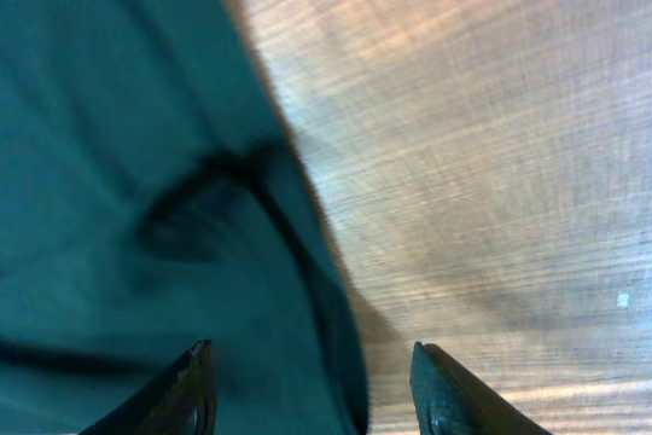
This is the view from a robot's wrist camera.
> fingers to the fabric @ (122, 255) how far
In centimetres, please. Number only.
13.0
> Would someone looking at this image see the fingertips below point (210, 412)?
no
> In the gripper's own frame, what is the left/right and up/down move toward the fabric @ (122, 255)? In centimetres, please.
left by 9.5, down by 2.2
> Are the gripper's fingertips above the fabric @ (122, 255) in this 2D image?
no
